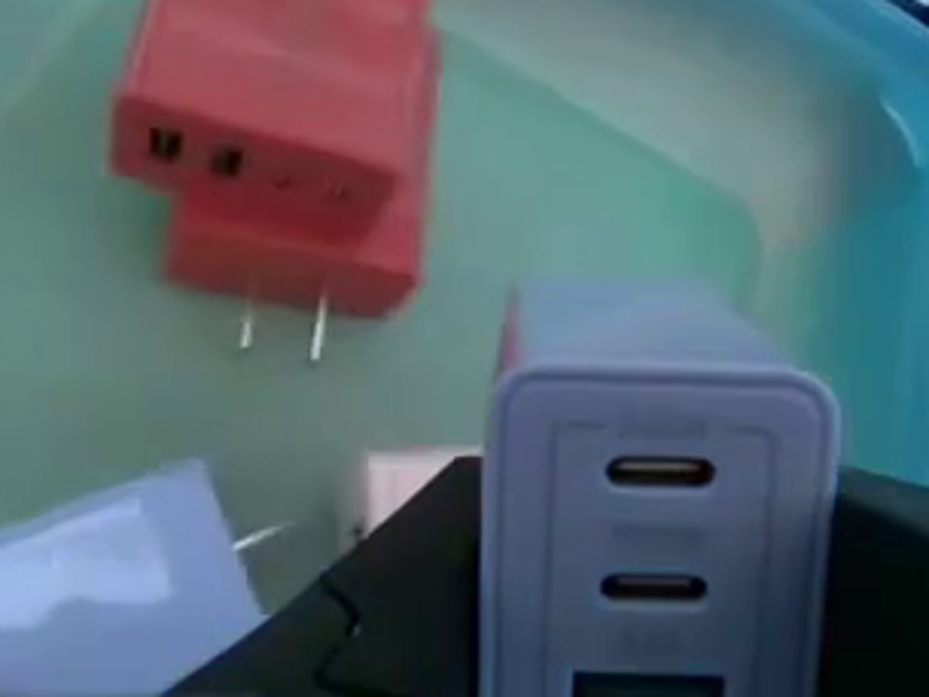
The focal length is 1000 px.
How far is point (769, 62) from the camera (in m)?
0.26
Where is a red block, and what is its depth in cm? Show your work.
Pixel: (269, 77)
Edge pixels: (150, 0), (413, 77)
Span in the image = sqrt((413 - 150)^2 + (77 - 0)^2) = 274 px
Real span ≈ 4.3 cm
Depth = focal length * real span / span in the image = 1000 * 4.3 / 274 = 15.7 cm
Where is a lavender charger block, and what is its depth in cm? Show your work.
Pixel: (653, 506)
Edge pixels: (482, 579), (820, 588)
Span in the image = sqrt((820 - 482)^2 + (588 - 579)^2) = 338 px
Real span ≈ 2.7 cm
Depth = focal length * real span / span in the image = 1000 * 2.7 / 338 = 8.0 cm
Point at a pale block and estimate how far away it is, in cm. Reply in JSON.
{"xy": [35, 585], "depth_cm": 14.5}
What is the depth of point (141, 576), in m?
0.15
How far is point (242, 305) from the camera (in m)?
0.20
